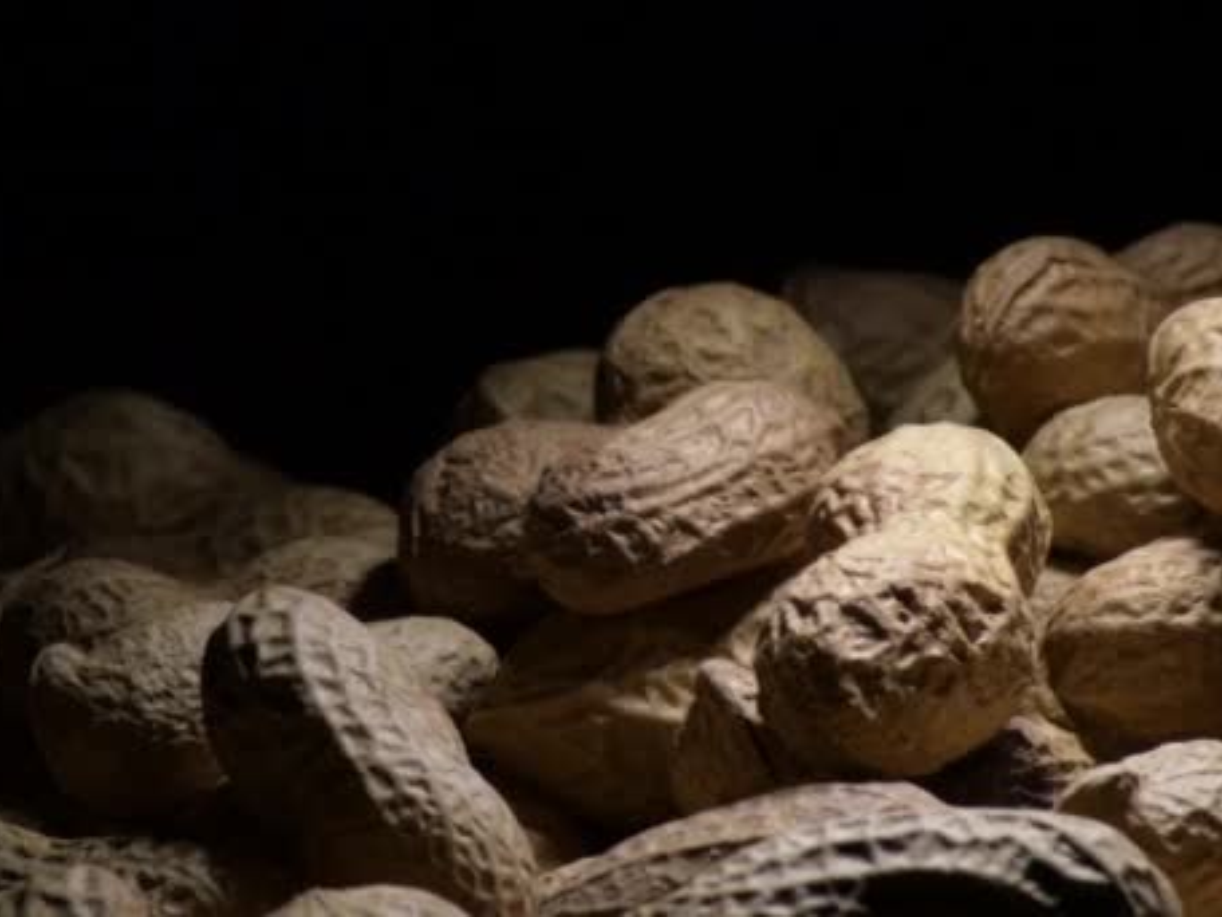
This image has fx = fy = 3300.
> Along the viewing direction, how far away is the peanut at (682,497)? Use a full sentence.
The peanut at (682,497) has a depth from the camera of 25.8 cm.
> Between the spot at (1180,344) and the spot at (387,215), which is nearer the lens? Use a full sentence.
Out of the spot at (387,215) and the spot at (1180,344), closest to the camera is the spot at (1180,344).
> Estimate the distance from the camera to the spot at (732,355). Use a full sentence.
By my estimate, the spot at (732,355) is 28.8 cm from the camera.
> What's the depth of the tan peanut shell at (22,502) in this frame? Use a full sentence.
The depth of the tan peanut shell at (22,502) is 31.6 cm.
